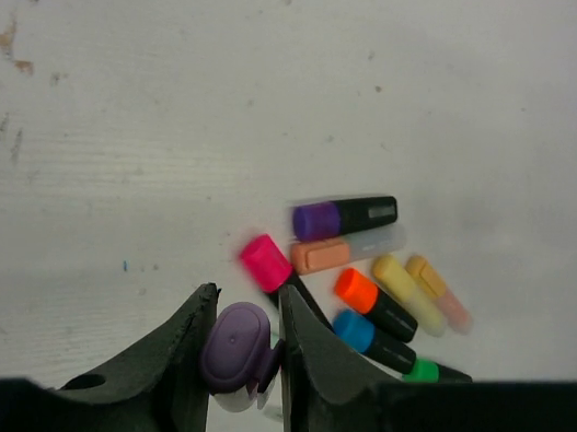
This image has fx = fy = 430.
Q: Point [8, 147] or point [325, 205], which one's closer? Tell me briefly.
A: Should be point [8, 147].
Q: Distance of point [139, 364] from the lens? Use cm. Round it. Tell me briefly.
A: Somewhere near 8 cm.
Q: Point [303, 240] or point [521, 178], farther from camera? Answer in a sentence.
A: That would be point [521, 178].
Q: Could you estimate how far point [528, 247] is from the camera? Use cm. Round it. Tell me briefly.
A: Roughly 53 cm from the viewpoint.
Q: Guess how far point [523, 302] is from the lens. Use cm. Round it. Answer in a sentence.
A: Point [523, 302] sits about 53 cm away.
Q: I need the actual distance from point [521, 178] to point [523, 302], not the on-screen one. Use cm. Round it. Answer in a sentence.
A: It comes to 15 cm.
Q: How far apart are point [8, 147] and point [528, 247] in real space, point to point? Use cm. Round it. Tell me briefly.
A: Around 54 cm, point to point.
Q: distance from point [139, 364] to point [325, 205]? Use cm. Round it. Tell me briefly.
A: 25 cm or so.
